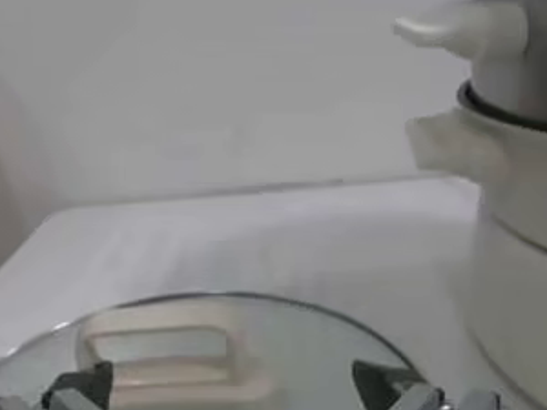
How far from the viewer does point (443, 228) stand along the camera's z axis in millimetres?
547

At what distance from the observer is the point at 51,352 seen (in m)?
0.393

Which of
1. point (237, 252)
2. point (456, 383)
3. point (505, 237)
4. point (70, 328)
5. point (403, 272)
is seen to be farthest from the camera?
point (237, 252)

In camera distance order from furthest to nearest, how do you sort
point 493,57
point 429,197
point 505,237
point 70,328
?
point 429,197 > point 70,328 > point 505,237 > point 493,57

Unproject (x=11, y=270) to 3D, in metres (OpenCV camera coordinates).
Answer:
(-0.243, 0.061, 0.529)

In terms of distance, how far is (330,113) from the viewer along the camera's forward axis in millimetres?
661

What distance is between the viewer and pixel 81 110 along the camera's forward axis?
0.657m

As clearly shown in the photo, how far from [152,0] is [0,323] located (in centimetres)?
36.5

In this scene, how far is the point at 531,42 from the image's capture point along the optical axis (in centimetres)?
26.8

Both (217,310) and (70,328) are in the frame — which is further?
(70,328)

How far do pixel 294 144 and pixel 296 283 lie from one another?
0.240 metres

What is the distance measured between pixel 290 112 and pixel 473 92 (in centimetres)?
33.7

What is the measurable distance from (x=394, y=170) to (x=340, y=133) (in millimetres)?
74

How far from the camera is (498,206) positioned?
1.027ft

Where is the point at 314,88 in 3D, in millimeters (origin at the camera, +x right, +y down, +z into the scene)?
(41, -123, 652)

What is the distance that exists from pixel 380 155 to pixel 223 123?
0.175 meters

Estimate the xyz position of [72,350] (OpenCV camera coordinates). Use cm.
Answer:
(-13.8, 10.0, 39.4)

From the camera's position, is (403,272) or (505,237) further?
(403,272)

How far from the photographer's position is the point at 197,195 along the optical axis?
0.685 m

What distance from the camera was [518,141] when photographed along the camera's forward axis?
0.280 metres

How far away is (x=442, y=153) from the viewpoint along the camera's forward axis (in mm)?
313

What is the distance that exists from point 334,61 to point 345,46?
0.018 meters

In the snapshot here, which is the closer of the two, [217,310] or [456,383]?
[217,310]
